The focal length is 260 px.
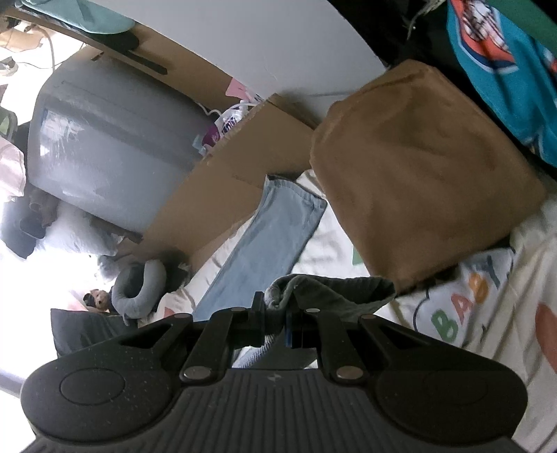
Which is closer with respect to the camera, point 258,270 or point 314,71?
point 314,71

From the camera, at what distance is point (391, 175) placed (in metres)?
0.304

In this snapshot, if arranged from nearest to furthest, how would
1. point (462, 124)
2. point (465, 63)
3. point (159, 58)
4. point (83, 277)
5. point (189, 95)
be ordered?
1. point (465, 63)
2. point (462, 124)
3. point (159, 58)
4. point (189, 95)
5. point (83, 277)

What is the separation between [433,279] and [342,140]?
0.788ft

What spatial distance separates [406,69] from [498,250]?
324 millimetres

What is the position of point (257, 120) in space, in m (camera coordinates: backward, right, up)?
(-0.479, -0.039, 0.233)

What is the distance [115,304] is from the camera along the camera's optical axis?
90.5cm

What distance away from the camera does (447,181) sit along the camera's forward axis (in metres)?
0.259

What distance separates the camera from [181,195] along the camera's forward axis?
69.9 centimetres

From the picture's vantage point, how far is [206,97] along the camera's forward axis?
2.353 feet

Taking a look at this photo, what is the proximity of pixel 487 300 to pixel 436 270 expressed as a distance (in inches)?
3.32

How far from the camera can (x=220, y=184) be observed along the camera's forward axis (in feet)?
2.164

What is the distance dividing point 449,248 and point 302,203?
34.9 cm

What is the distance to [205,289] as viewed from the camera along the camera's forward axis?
0.777 meters

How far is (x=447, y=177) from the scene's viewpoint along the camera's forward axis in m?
0.259

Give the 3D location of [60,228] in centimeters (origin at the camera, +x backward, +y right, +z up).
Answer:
(-74.6, -85.2, 3.3)

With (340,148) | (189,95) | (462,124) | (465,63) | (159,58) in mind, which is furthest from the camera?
(189,95)

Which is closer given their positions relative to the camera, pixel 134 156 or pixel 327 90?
pixel 327 90

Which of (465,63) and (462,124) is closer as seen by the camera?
(465,63)

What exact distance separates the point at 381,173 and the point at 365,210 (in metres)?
0.055

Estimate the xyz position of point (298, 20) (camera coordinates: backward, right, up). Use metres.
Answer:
(-0.338, 0.037, 0.385)

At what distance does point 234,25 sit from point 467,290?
0.553 metres

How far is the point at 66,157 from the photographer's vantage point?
58.5cm
